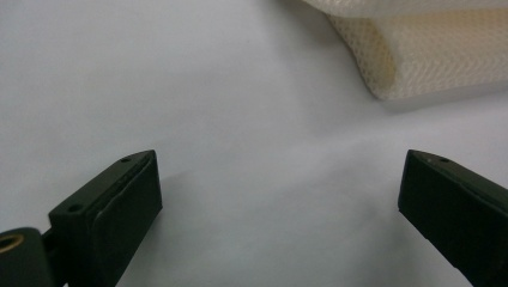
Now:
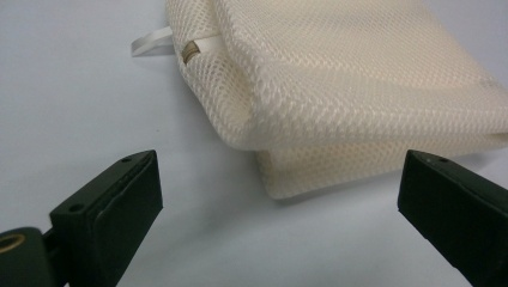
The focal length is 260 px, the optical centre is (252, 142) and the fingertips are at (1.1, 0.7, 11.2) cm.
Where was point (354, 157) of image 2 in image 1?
[486, 48]
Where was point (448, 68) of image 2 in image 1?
out of view
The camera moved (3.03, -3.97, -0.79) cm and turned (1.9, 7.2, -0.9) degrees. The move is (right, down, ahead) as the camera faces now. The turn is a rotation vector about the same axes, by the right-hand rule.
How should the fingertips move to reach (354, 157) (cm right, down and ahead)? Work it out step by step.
In image 1: (486, 48)
Lens distortion: small
With the camera's turn undone = (486, 48) rotated by (-1.9, -7.2, 0.9) degrees = (432, 69)
Parallax in y = 69 - 157 = -88 px
Pixels from centre = 69 - 142 = -73 px
Depth = (focal length × move down - pixels from centre × move ahead) / parallax = (260 × (-3.97) - (-73) × (-0.79)) / (-88) = (-1032.2 - 57.67) / (-88) = -1089.87 / (-88) = 12.4 cm
Right of the camera = (x - centre x) × depth / focal length = (354 - 252) × 12.4 / 260 = 4.9 cm
Down from the camera = (y - centre y) × depth / focal length = (157 - 142) × 12.4 / 260 = 0.7 cm
Offset = (right, down, depth) - fingertips = (4.9, 0.7, 12.4) - (1.1, 0.7, 11.2) = (3.8, 0.0, 1.2) cm
Would the fingertips close on that exact spot? maybe
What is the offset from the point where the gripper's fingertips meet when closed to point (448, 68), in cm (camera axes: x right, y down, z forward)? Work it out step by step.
In image 1: out of view, so can't triangulate
Depth by eye ≈ 17.5 cm
Right of the camera ≈ 13.3 cm
Down from the camera ≈ -5.1 cm
Offset = (right, down, depth) - fingertips = (13.3, -5.1, 17.5) - (1.1, 0.7, 11.2) = (12.2, -5.8, 6.3) cm
Would the fingertips close on that exact spot? no
